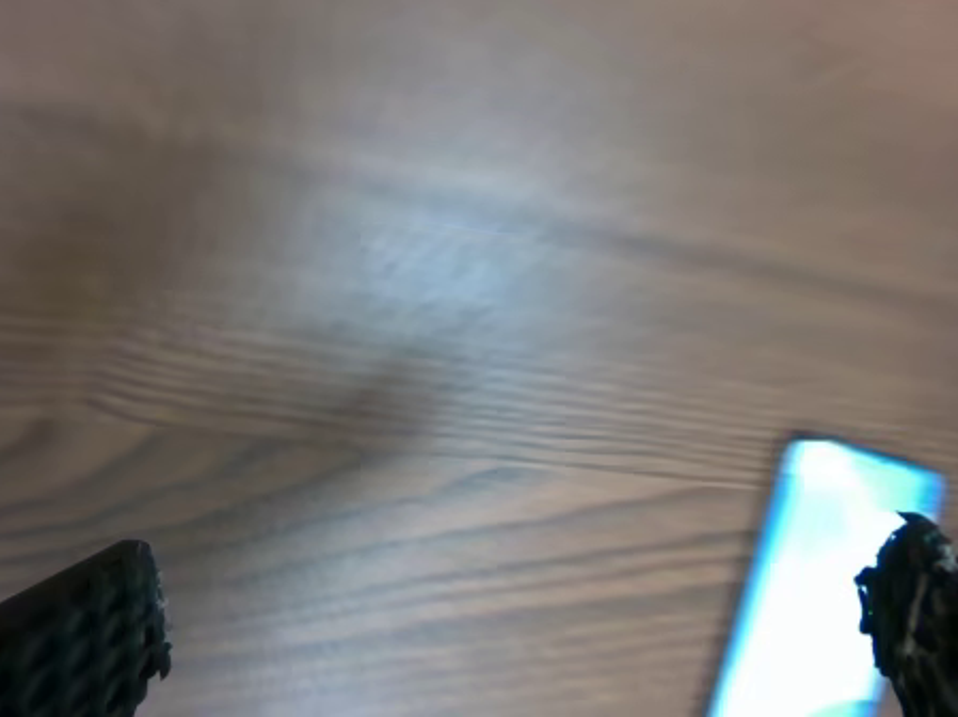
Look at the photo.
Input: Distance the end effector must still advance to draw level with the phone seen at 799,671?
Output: 12.2 centimetres
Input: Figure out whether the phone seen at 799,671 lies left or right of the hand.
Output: right
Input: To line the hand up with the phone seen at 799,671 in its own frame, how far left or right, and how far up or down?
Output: right: 12.4 centimetres, down: 17.6 centimetres
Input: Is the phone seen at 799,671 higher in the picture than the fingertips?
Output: no
